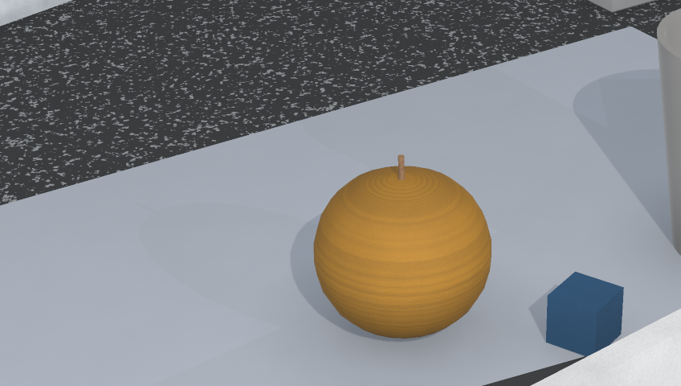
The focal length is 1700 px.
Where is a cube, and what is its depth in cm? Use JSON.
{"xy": [584, 314], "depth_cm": 67.3}
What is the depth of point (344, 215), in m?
0.672
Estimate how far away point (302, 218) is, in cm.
78.9
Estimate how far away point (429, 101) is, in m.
0.896
